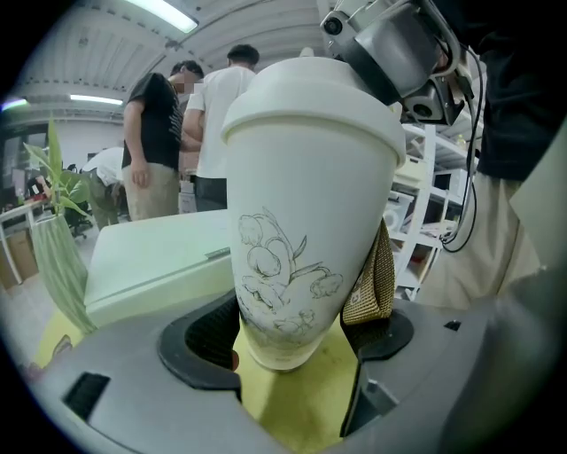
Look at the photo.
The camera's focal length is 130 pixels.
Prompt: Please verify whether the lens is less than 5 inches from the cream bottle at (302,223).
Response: yes

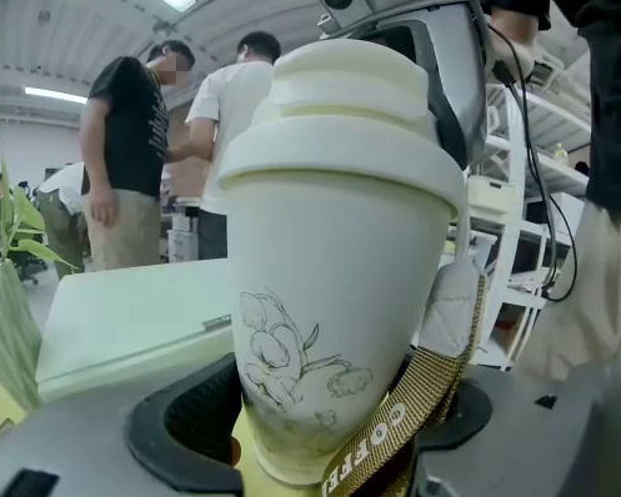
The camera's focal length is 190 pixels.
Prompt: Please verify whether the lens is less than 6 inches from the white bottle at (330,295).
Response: yes

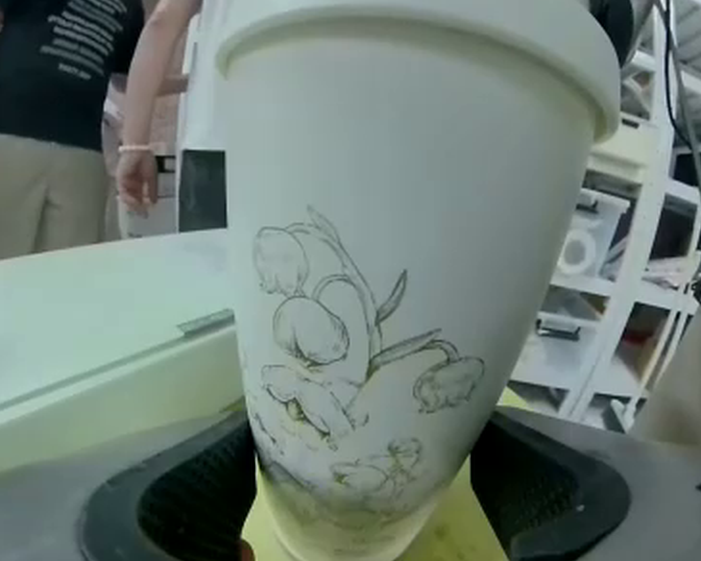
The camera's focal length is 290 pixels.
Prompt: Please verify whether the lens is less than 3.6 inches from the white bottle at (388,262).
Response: yes

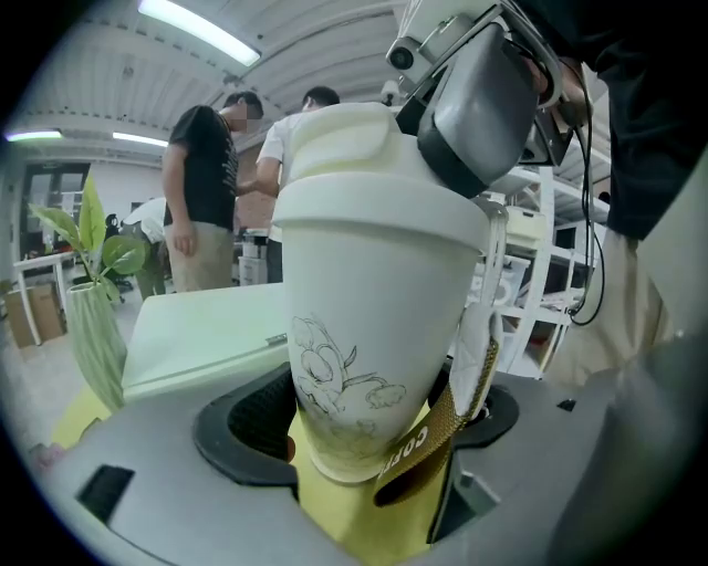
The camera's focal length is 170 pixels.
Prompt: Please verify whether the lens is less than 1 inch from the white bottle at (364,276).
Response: no

